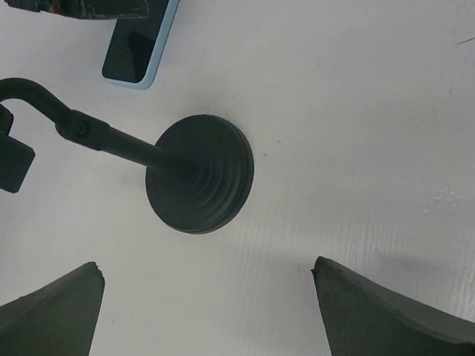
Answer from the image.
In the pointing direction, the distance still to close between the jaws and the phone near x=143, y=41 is 12.4 in.
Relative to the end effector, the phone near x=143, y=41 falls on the left.
